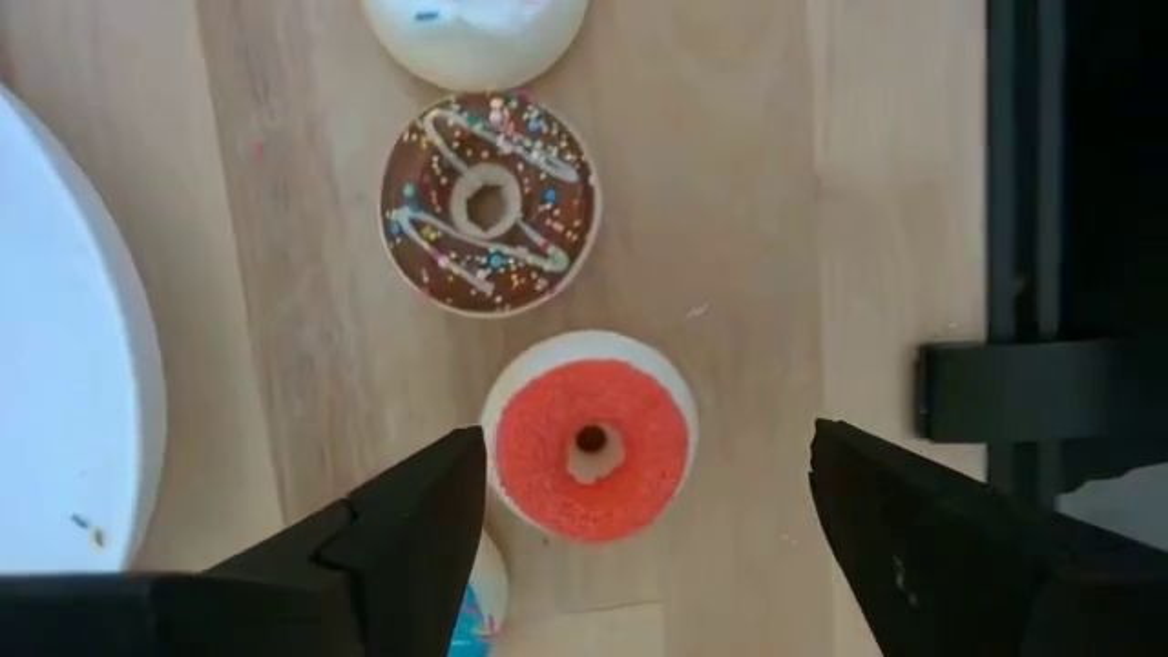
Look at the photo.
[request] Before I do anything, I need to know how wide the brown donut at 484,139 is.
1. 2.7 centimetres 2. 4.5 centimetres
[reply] 2.
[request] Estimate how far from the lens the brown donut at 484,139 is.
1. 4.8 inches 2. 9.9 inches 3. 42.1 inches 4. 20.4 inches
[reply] 1.
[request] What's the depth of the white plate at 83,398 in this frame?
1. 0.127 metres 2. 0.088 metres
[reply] 1.
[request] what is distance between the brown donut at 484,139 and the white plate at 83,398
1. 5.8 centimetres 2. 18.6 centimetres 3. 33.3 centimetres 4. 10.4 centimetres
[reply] 4.
